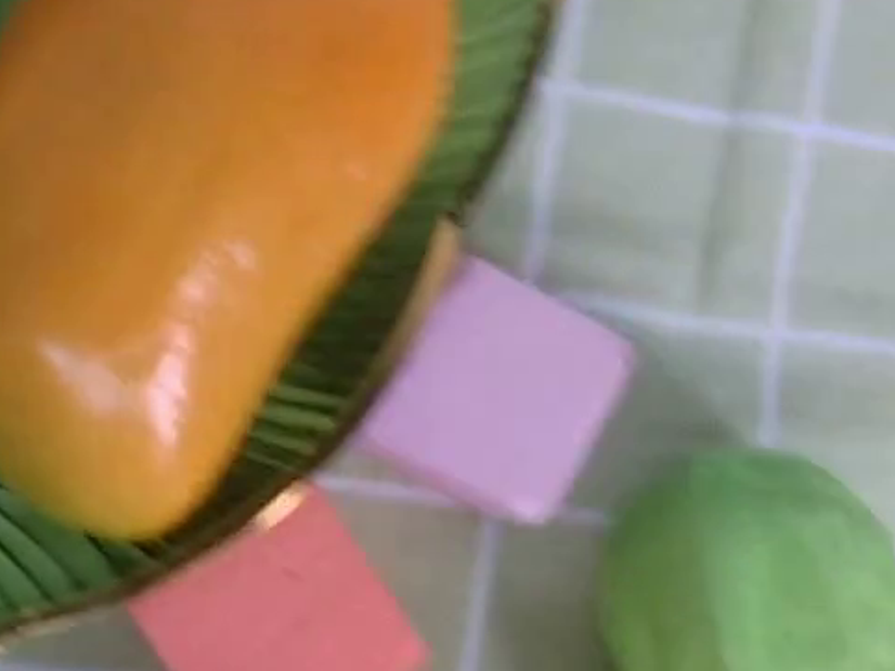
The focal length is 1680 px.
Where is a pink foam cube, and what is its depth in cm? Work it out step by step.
Position in the image: (487, 421)
Endpoints: (447, 492), (555, 299)
Size in pixels = √((555 - 447)² + (492 - 299)²) = 221 px
True size ≈ 3.6 cm
Depth = focal length · true size / size in pixels = 1680 · 3.6 / 221 = 27.4 cm
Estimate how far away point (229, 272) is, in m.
0.256
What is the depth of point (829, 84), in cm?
31.8
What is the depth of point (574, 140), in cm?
31.2
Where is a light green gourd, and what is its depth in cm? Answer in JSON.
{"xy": [760, 603], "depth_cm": 27.0}
